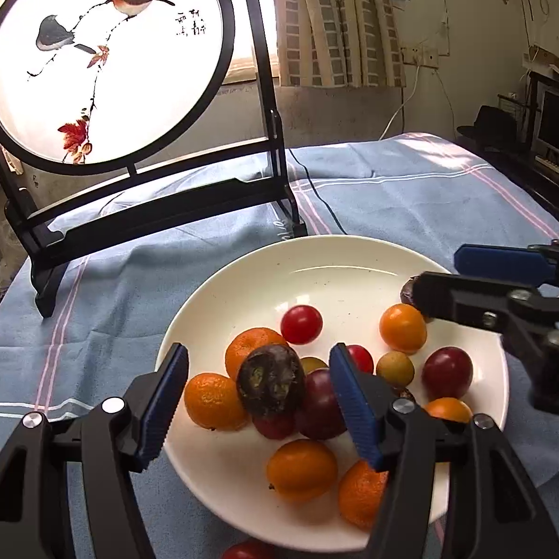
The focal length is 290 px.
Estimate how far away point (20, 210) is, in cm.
27.5
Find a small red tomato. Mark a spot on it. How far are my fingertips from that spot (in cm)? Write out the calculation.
Where the fingertips would meet: at (257, 352), depth ~ 13.1 cm
Small red tomato: at (302, 321), depth ~ 19.4 cm
Forward = object depth - fingertip depth = 19.4 - 13.1 = 6.3 cm
Right of the fingertips ~ 3.1 cm
Down from the fingertips ~ -0.5 cm
Straight-line distance = sqrt(forward**2 + right**2 + down**2) = sqrt(6.3**2 + 3.1**2 + (-0.5)**2) = 7.0 cm
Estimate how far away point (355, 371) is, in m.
0.097
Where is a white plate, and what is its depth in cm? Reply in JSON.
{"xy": [350, 278], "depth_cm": 26.1}
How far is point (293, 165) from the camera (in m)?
0.471
